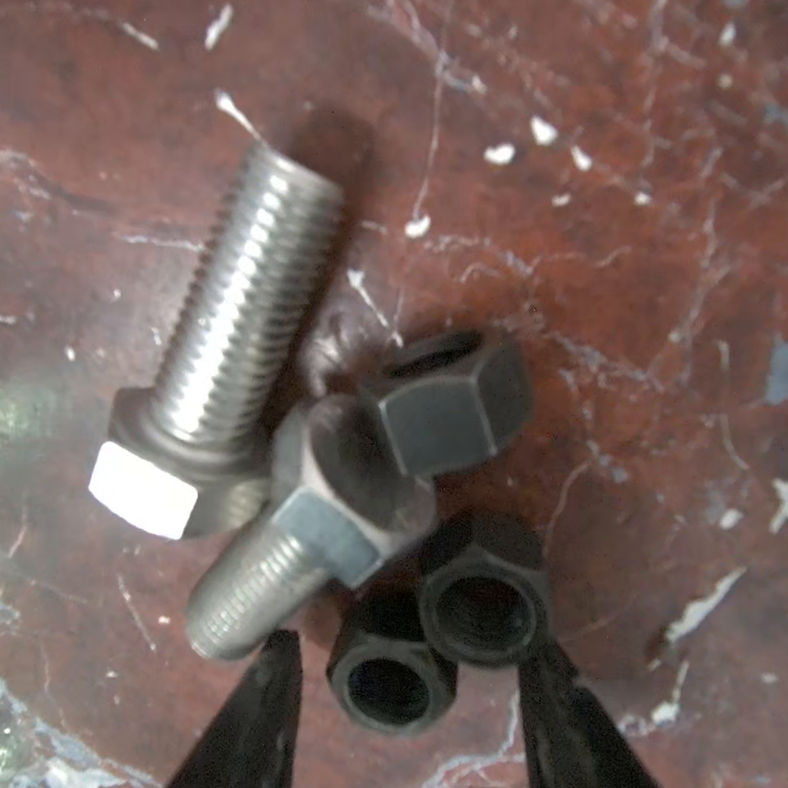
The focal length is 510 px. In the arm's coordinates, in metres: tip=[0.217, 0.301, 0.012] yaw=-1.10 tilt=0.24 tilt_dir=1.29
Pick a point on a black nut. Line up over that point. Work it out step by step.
Black nut: pixel (386, 679)
Where the gripper would land: (409, 651)
Gap right in the picture ≈ -0.004 m
Gap up in the picture ≈ -0.004 m
Picture right, in the arm's axes = (cos(yaw), sin(yaw)) = (cos(-1.10), sin(-1.10)) = (0.454, -0.891)
Picture up, in the arm's axes = (-sin(yaw), cos(yaw)) = (0.891, 0.454)
Move = gap right * picture right + gap up * picture up = -0.004 * (0.454, -0.891) + (-0.004) * (0.891, 0.454) = (-0.005, 0.002) m
Target = tip + move = (0.217, 0.301) + (-0.005, 0.002) = (0.212, 0.303) m
Length of the move = sqrt((-0.005)^2 + 0.002^2) = 0.005 m
Already lined up (within 0.02 m)? 0.005 < 0.02, so yes
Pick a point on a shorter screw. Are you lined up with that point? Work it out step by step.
Shorter screw: pixel (261, 588)
Where the gripper would land: (409, 651)
Gap right in the picture ≈ -0.019 m
Gap up in the picture ≈ 0.025 m
Picture right, in the arm's axes = (cos(yaw), sin(yaw)) = (cos(-1.10), sin(-1.10)) = (0.454, -0.891)
Picture up, in the arm's axes = (-sin(yaw), cos(yaw)) = (0.891, 0.454)
Move = gap right * picture right + gap up * picture up = -0.019 * (0.454, -0.891) + 0.025 * (0.891, 0.454) = (0.014, 0.028) m
Target = tip + move = (0.217, 0.301) + (0.014, 0.028) = (0.231, 0.329) m
Length of the move = sqrt(0.014^2 + 0.028^2) = 0.031 m
Lined up (within 0.02 m)? 0.031 >= 0.02, so no
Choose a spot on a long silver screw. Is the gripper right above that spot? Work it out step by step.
Long silver screw: pixel (246, 298)
Where the gripper would land: (409, 651)
Gap right in the picture ≈ -0.021 m
Gap up in the picture ≈ 0.063 m
Picture right, in the arm's axes = (cos(yaw), sin(yaw)) = (cos(-1.10), sin(-1.10)) = (0.454, -0.891)
Picture up, in the arm's axes = (-sin(yaw), cos(yaw)) = (0.891, 0.454)
Move = gap right * picture right + gap up * picture up = -0.021 * (0.454, -0.891) + 0.063 * (0.891, 0.454) = (0.047, 0.047) m
Target = tip + move = (0.217, 0.301) + (0.047, 0.047) = (0.264, 0.348) m
Length of the move = sqrt(0.047^2 + 0.047^2) = 0.066 m
Lined up (within 0.02 m)? 0.066 >= 0.02, so no
